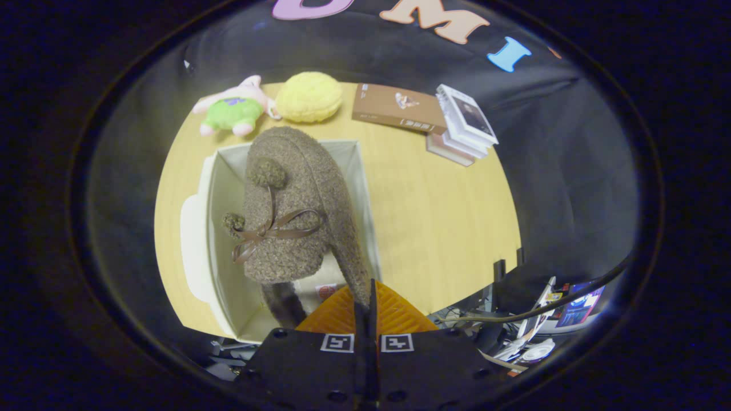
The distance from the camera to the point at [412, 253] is 0.398 m.
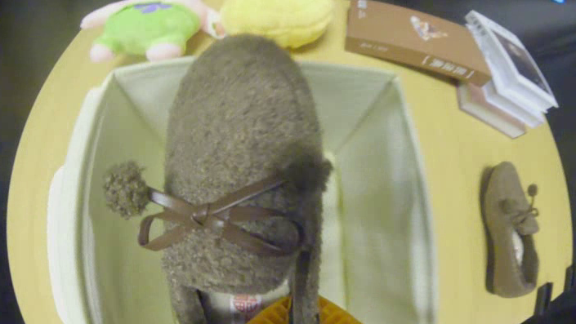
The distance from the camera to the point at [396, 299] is 0.150 m.
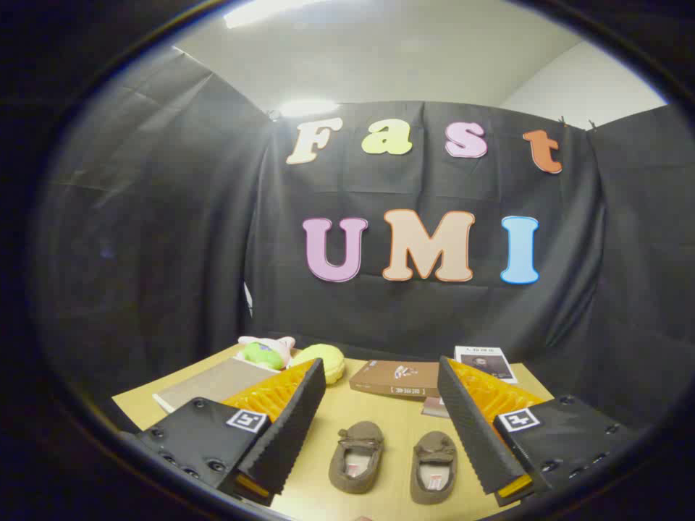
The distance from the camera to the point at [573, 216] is 0.661 m.
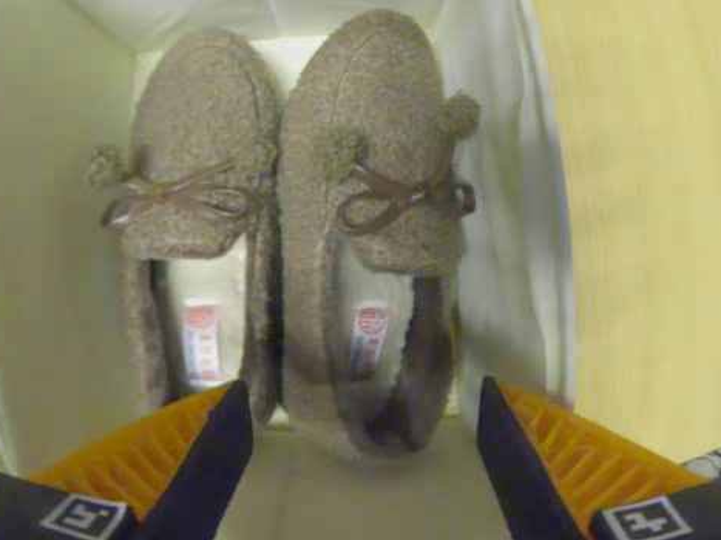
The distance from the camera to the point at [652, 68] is 0.291 m.
